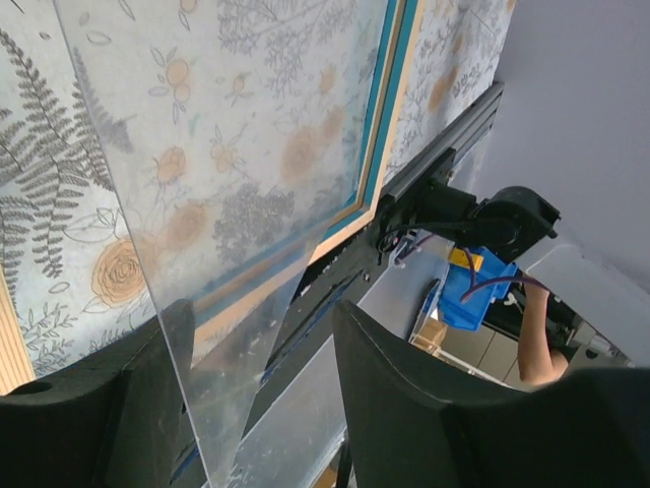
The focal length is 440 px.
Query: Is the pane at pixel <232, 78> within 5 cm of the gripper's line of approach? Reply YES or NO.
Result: YES
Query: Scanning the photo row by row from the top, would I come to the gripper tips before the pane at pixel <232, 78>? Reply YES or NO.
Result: NO
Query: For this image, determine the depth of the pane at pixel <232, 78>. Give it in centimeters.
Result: 22.5 cm
